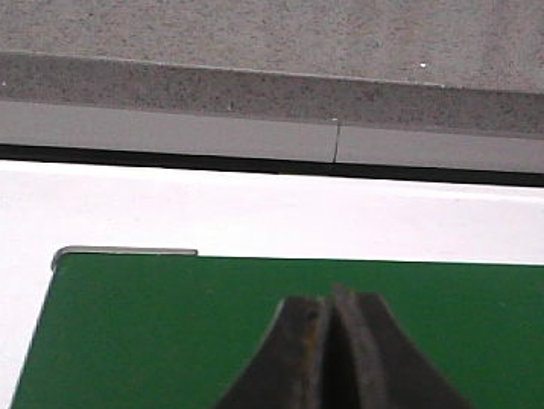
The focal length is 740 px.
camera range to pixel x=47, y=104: 23.3 inches.
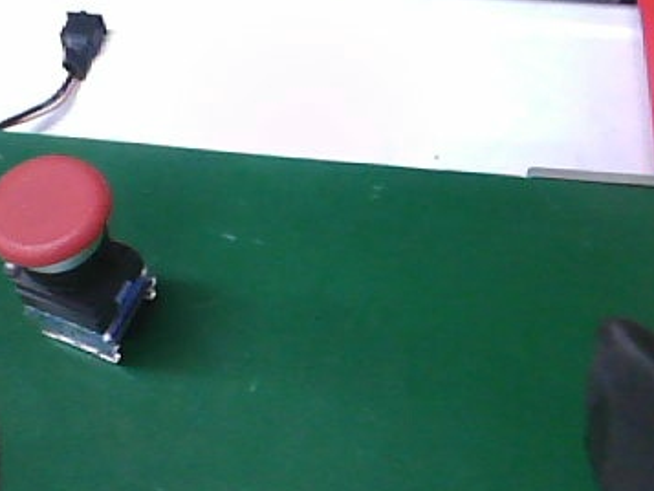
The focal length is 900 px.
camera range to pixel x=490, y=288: 13.0 inches.
